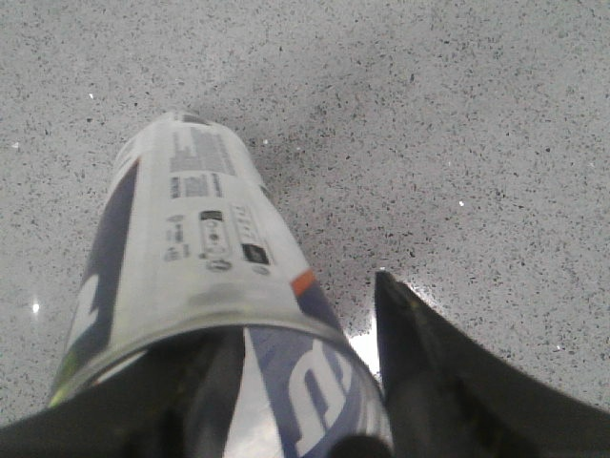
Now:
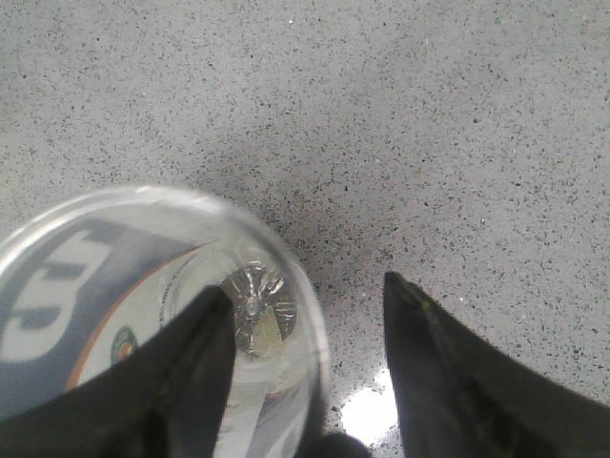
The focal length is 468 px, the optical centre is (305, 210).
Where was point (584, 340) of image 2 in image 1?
[506, 181]
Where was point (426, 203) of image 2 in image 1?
[358, 60]
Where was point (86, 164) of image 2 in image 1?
[19, 27]
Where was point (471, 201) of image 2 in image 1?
[401, 57]
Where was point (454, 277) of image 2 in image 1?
[384, 128]
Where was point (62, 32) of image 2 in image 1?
out of view
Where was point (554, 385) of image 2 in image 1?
on the gripper
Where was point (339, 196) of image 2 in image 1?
[274, 54]
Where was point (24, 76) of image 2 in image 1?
out of view
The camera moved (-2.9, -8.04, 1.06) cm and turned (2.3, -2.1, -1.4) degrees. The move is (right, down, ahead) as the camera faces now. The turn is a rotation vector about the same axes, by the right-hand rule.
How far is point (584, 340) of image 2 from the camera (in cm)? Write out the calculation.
Match in image 1: (506, 181)
Lens distortion: small
Without the rotation = (506, 181) rotated by (-2.3, 2.1, 1.4) degrees = (527, 205)
Disparity in y = 205 − 340 = -135 px
Pixels from centre = 205 − 210 = -5 px
Depth = (focal length × move down − pixels from centre × move ahead) / disparity = (468 × (-8.04) − (-5) × 1.06) / (-135) = (-3762.72 − (-5.3)) / (-135) = -3757.42 / (-135) = 27.8 cm
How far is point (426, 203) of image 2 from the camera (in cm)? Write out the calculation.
Match in image 1: (358, 60)
Lens distortion: small
Without the rotation = (358, 60) rotated by (-2.3, 2.1, 1.4) degrees = (378, 81)
Disparity in y = 81 − 203 = -122 px
Pixels from centre = 81 − 210 = -129 px
Depth = (focal length × move down − pixels from centre × move ahead) / disparity = (468 × (-8.04) − (-129) × 1.06) / (-122) = (-3762.72 − (-136.74)) / (-122) = -3625.98 / (-122) = 29.7 cm
